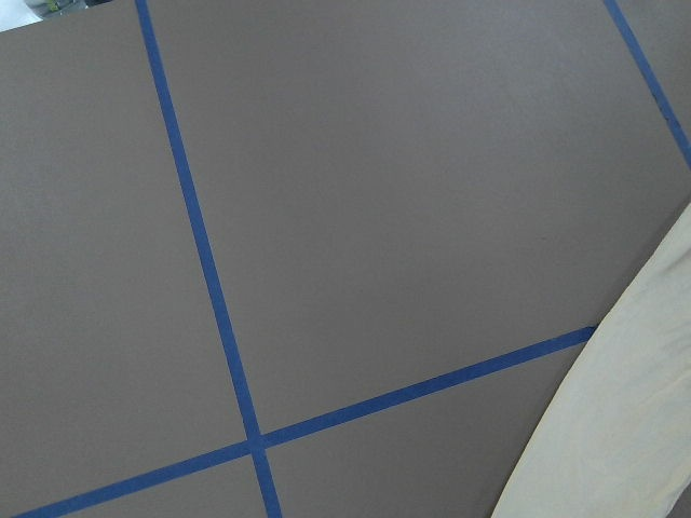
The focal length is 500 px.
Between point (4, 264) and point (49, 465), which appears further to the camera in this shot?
point (4, 264)

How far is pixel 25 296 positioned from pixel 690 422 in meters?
0.506

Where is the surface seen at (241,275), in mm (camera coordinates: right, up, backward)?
(-81, -11, -390)

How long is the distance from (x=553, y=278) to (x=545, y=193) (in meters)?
0.070

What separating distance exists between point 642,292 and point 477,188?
14.8 centimetres

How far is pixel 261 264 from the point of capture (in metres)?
0.393

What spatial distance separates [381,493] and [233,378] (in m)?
0.135

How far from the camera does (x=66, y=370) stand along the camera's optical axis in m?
0.374

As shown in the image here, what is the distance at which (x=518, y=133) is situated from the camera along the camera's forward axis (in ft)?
1.372

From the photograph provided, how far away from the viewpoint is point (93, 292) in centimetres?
38.7

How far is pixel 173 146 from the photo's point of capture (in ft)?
1.359

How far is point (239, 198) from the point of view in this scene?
0.405m

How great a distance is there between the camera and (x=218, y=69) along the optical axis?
43.0 cm

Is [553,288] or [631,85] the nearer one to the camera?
[553,288]

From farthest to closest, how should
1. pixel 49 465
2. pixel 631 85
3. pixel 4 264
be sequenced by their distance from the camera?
pixel 631 85 → pixel 4 264 → pixel 49 465

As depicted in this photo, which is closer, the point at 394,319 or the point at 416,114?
the point at 394,319

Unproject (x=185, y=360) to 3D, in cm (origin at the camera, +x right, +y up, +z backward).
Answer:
(-12.0, -7.4, -37.6)

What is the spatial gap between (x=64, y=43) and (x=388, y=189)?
310 millimetres

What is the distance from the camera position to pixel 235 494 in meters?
0.356

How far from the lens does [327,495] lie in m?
0.356

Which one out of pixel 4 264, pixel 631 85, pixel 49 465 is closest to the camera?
pixel 49 465

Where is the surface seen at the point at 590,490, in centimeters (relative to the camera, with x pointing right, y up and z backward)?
(17.2, -16.1, -35.2)

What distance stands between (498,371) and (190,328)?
0.767ft
